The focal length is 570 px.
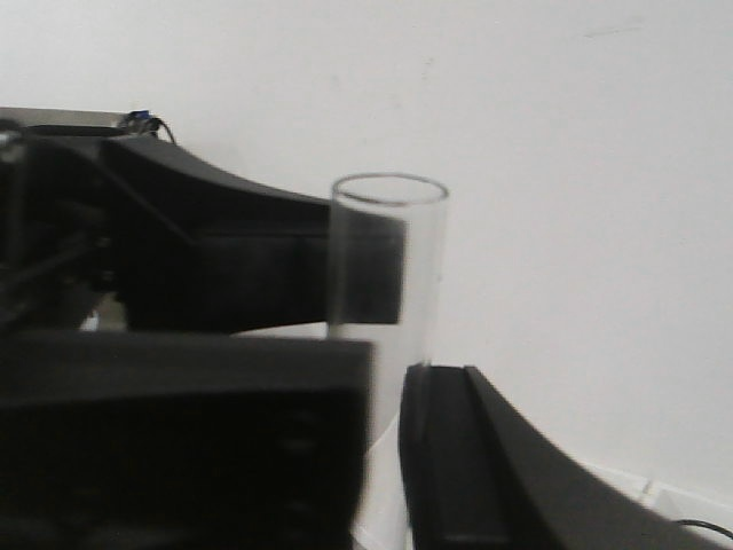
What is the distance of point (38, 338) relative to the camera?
0.271 ft

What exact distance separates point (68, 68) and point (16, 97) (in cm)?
13.5

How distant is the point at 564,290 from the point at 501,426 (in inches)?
26.42

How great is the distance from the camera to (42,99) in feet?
4.444

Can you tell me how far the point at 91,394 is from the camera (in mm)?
71

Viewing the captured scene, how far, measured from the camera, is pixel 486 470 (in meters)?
0.086

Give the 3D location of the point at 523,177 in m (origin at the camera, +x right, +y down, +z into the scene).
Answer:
(0.204, -0.105, 0.730)

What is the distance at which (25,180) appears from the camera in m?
0.140

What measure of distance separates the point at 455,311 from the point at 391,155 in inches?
9.95

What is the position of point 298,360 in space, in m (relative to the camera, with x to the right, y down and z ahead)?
(-0.008, 0.013, 0.070)

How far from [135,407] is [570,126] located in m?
0.699

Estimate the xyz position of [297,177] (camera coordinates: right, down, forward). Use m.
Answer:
(-0.118, -0.141, 0.975)

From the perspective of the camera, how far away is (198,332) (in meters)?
0.166

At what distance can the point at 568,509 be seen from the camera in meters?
0.068

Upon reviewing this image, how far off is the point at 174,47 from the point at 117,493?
3.873 ft

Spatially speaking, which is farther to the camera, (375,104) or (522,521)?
(375,104)

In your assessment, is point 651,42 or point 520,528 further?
point 651,42

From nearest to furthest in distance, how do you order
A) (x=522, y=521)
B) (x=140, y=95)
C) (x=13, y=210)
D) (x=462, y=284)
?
(x=522, y=521) → (x=13, y=210) → (x=462, y=284) → (x=140, y=95)

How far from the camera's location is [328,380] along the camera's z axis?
65 millimetres

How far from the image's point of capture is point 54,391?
7.2 cm

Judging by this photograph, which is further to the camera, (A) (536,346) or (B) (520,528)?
(A) (536,346)

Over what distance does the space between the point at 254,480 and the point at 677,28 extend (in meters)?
0.694

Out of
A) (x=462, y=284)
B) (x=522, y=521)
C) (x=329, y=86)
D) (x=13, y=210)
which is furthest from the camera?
(x=329, y=86)
